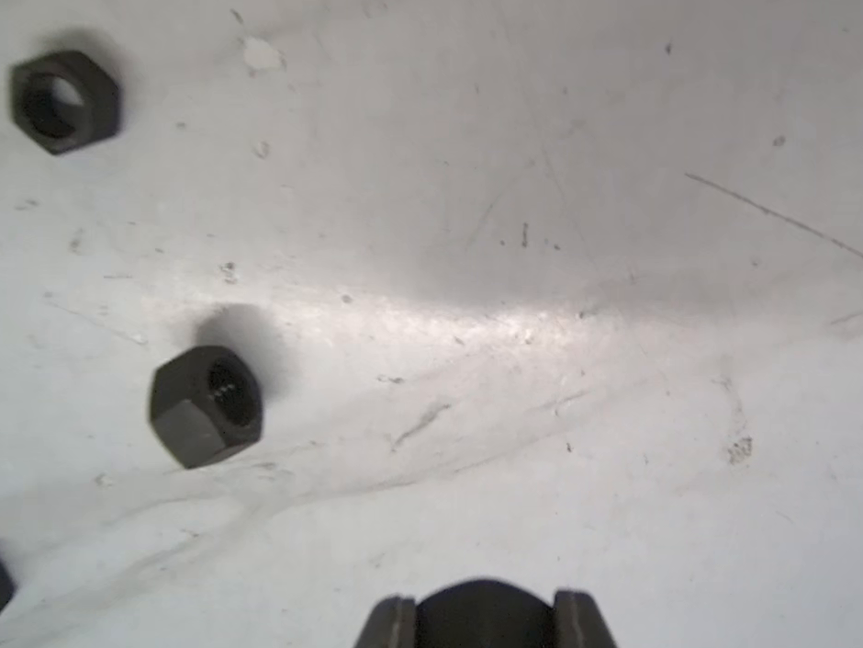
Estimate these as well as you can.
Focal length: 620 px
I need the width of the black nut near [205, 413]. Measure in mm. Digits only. 25
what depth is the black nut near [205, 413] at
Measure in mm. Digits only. 134
